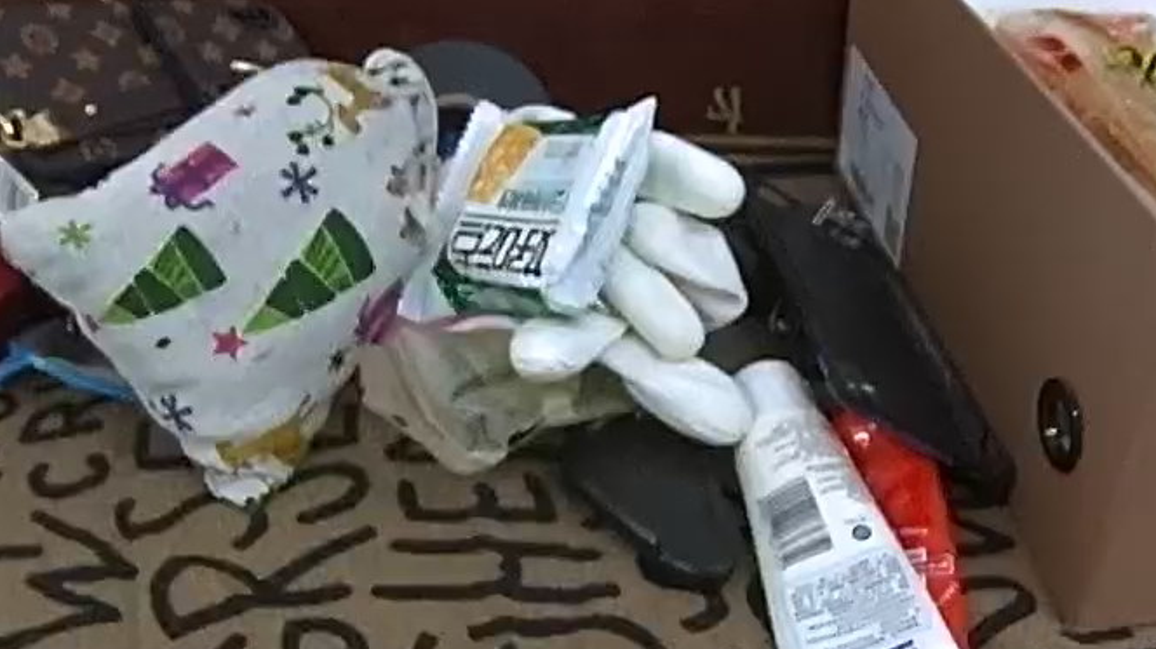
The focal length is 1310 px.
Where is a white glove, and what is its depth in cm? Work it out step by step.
Position in the image: (655, 291)
Endpoints: (626, 391), (710, 155)
Size in the image = √((710 − 626)² + (391 − 155)²) = 251 px
Physical size ≈ 7.3 cm
Distance = focal length × physical size ÷ size in the image = 1310 × 7.3 ÷ 251 = 38.1 cm
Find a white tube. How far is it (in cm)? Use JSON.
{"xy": [848, 583], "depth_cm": 31.3}
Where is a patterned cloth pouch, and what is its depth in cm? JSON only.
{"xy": [235, 263], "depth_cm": 35.2}
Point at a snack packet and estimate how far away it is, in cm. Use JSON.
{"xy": [542, 211], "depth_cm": 34.9}
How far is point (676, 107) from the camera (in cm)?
51.6
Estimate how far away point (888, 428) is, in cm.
35.1
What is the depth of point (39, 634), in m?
0.33
